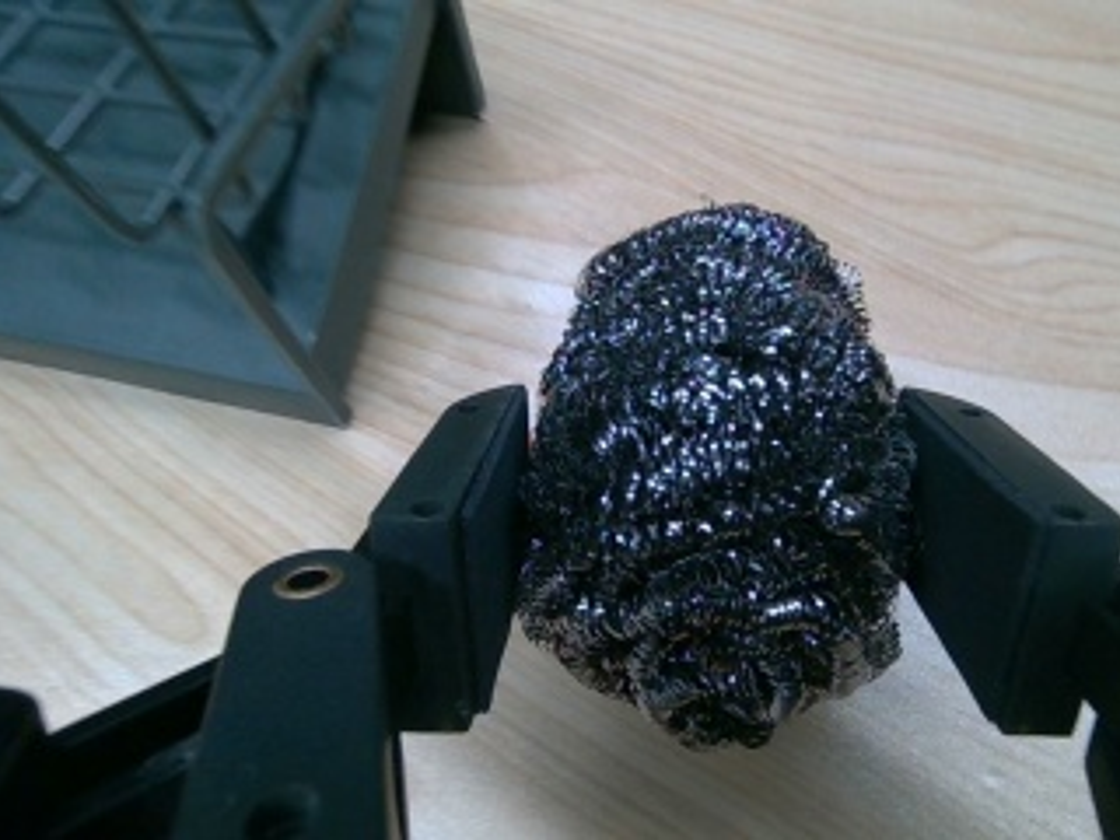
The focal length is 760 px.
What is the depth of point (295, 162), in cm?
15.1
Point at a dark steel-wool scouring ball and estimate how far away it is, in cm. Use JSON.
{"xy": [715, 484], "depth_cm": 7.5}
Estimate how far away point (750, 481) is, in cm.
7.5
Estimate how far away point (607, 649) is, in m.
0.081
